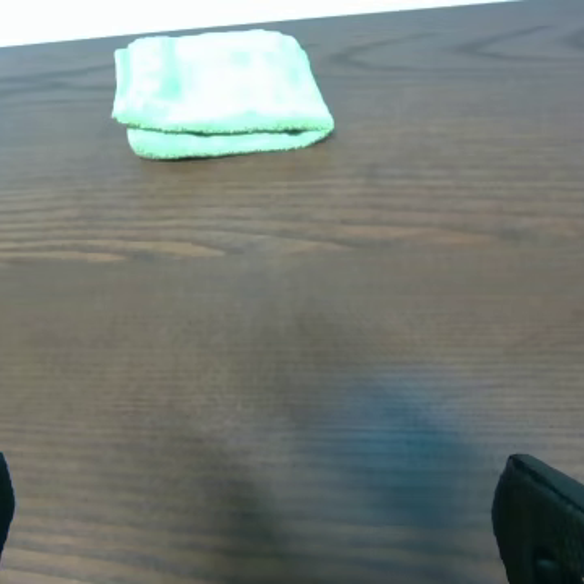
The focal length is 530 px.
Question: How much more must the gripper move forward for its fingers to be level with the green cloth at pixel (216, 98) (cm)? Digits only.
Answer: 32.8

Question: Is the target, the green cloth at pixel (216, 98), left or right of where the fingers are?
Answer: left

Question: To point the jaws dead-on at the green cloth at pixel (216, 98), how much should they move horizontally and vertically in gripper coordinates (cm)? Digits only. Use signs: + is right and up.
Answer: -2.2, 3.2

